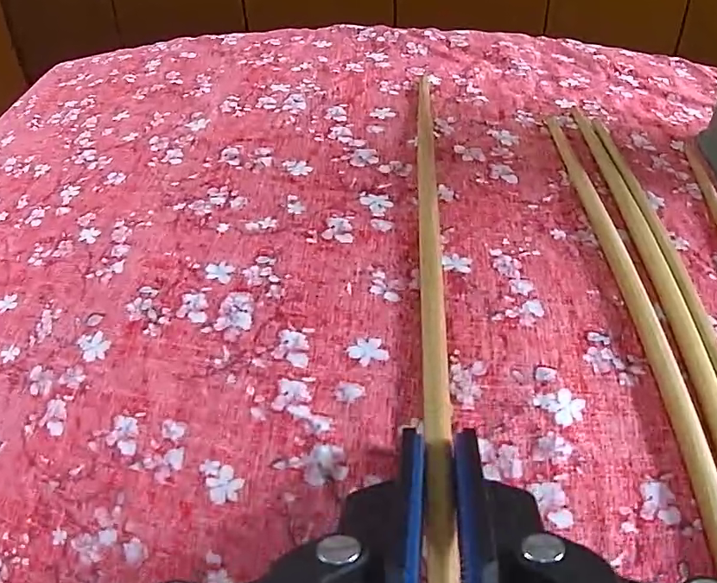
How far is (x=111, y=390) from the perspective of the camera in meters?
0.148

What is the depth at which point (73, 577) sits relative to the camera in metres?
0.110

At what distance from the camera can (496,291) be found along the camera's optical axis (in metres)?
0.163

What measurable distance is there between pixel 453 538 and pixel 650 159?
0.622 ft

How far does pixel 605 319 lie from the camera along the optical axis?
15.2 cm

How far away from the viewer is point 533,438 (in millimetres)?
128

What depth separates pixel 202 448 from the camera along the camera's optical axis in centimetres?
13.4

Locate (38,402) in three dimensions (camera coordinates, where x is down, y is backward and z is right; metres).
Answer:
(0.034, -0.146, -0.105)

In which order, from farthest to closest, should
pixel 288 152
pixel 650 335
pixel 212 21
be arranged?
pixel 212 21 > pixel 288 152 > pixel 650 335

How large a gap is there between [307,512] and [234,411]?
0.036 m

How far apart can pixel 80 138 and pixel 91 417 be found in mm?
180

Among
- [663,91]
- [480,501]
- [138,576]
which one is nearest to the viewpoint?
[480,501]

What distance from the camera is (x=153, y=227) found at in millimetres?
196

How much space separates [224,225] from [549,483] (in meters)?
0.142

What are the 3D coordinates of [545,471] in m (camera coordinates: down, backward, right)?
(0.045, -0.122, 0.046)

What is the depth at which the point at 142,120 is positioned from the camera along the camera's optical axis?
257 millimetres

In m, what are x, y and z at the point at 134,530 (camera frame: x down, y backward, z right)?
(0.060, -0.119, -0.060)

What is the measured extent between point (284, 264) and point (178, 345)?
44 millimetres

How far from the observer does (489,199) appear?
0.633 ft

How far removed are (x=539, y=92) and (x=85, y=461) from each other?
0.837 feet

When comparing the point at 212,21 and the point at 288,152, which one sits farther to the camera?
the point at 212,21

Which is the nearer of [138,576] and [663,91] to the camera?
[138,576]

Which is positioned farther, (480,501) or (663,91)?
(663,91)
